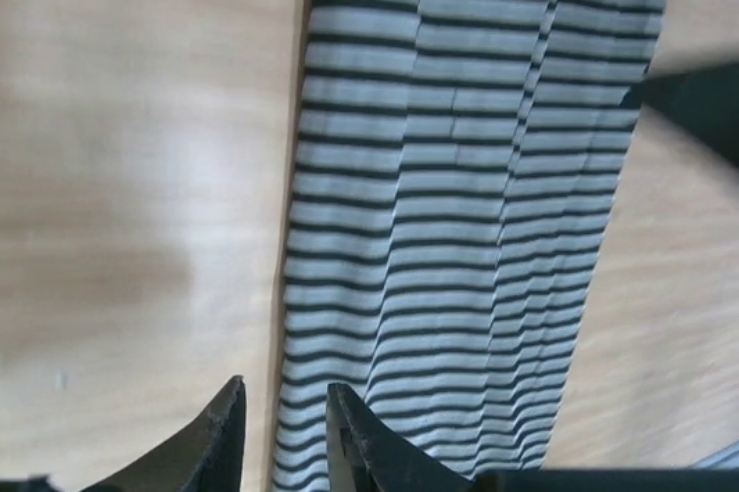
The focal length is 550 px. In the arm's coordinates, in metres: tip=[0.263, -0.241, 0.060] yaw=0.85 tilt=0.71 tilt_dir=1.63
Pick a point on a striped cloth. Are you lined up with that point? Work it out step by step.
Striped cloth: at (467, 130)
Where the gripper would land if it went straight down: (215, 326)
Offset right in the image ≈ 0.106 m
Offset up in the image ≈ 0.061 m
Image right, in the arm's axes = (cos(yaw), sin(yaw)) = (cos(0.85), sin(0.85)) = (0.660, 0.751)
Image up, in the arm's axes = (-sin(yaw), cos(yaw)) = (-0.751, 0.660)
Move = offset right × image right + offset up × image up = 0.106 × (0.660, 0.751) + 0.061 × (-0.751, 0.660) = (0.024, 0.120) m
Goal = tip + move = (0.263, -0.241) + (0.024, 0.120) = (0.287, -0.121) m
Distance to move = √(0.024² + 0.120²) = 0.122 m
Lined up (within 0.02 m)? 0.122 ≥ 0.02, so no
